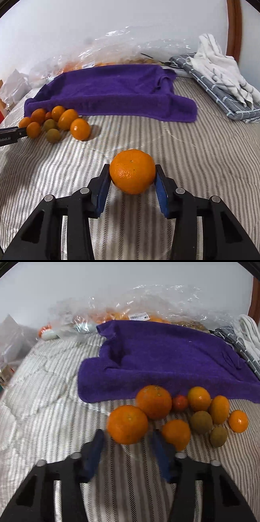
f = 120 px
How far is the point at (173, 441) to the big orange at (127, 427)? 4.4 centimetres
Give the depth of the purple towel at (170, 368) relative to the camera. 19.7 centimetres
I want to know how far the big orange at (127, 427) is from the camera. 10.5 centimetres
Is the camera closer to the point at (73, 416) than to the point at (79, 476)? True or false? False
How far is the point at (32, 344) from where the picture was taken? 35.3 centimetres
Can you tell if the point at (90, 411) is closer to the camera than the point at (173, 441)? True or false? False
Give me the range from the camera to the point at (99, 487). 8.7 centimetres
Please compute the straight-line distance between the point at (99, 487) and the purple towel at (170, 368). 19.4 centimetres
